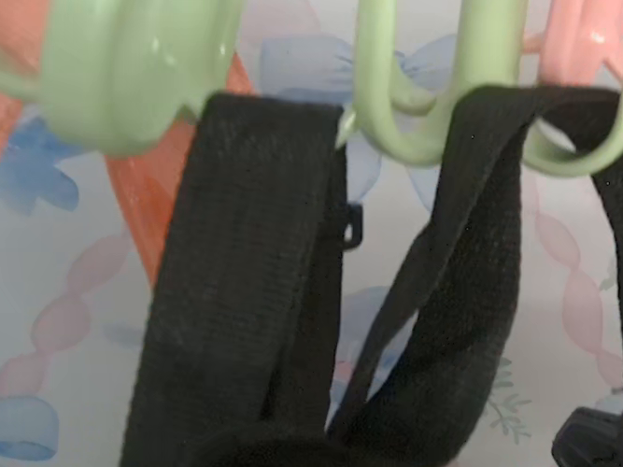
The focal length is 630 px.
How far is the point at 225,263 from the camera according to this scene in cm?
12.2

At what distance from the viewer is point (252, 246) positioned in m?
0.12

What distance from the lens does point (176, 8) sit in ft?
0.40

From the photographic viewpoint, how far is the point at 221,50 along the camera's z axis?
5.18 inches

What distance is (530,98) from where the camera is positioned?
12.0 centimetres

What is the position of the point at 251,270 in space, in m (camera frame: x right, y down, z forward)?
(-0.009, 0.006, 0.122)

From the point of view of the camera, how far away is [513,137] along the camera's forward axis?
116 millimetres

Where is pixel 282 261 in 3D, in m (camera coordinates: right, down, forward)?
(-0.004, 0.004, 0.122)

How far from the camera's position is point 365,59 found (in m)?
0.13

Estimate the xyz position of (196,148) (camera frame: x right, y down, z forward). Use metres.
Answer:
(-0.018, -0.015, 0.123)

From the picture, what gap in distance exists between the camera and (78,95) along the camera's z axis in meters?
0.12

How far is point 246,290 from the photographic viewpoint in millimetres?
122
